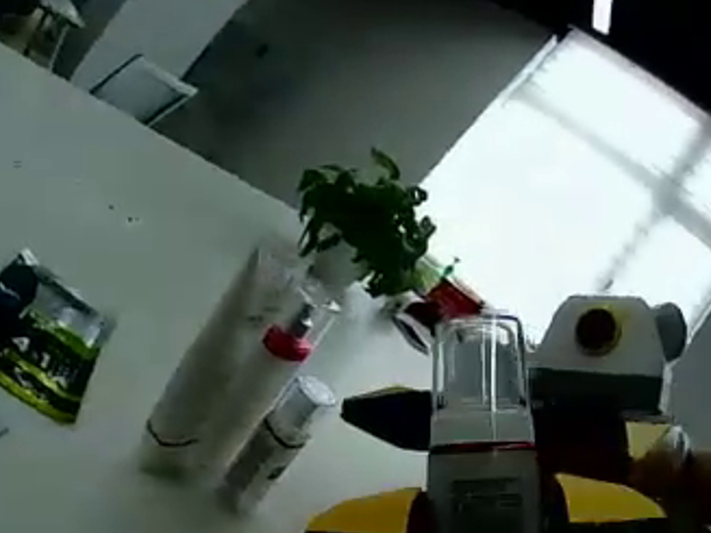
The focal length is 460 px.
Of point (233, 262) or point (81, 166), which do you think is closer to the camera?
point (81, 166)

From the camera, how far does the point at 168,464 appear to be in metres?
0.294

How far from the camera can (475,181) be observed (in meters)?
2.666

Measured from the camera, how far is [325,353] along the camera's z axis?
0.743 meters

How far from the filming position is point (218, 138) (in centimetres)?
339.0

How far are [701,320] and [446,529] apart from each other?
2630mm

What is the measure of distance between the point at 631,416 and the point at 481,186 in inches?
101.85

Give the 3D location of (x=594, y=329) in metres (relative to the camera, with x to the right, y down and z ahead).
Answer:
(0.130, 0.035, 0.226)

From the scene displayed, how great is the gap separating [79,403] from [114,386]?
0.048 metres

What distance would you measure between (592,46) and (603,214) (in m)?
1.189

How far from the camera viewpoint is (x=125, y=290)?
0.462 metres

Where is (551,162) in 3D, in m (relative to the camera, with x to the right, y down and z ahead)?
(1.141, -0.632, 2.500)

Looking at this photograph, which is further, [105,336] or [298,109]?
[298,109]

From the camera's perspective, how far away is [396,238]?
107.8cm

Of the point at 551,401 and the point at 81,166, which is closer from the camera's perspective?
the point at 551,401

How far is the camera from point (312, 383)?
0.305 metres

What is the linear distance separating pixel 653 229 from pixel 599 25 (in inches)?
49.64

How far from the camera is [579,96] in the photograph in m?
2.492

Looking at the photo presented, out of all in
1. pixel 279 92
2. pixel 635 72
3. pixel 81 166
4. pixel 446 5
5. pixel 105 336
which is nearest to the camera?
pixel 105 336

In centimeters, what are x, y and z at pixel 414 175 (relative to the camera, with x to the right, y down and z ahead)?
(35.0, -56.1, 276.9)

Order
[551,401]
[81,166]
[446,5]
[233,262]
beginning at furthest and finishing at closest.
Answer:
[446,5] > [233,262] > [81,166] > [551,401]

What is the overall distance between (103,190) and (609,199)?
2523mm

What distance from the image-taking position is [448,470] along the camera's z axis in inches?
3.84
